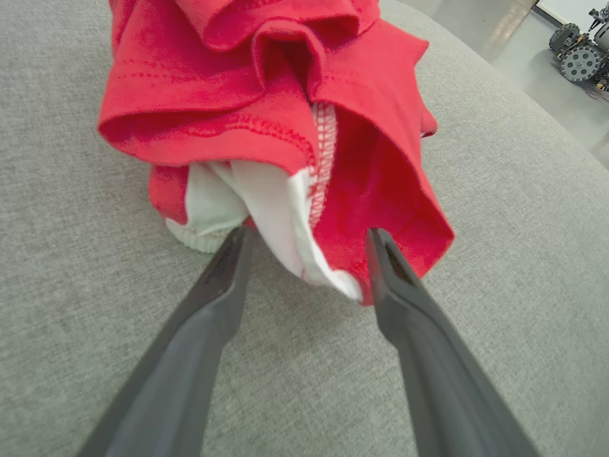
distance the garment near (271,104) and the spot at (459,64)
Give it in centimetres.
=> 36.9 centimeters
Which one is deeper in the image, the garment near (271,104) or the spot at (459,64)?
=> the spot at (459,64)
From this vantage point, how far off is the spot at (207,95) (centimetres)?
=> 9.4 centimeters
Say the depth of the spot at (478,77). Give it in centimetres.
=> 37.7 centimeters
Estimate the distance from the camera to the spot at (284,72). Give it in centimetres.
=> 9.8 centimeters
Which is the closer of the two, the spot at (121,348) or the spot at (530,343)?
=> the spot at (121,348)
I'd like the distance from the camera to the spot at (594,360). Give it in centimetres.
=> 20.8 centimeters
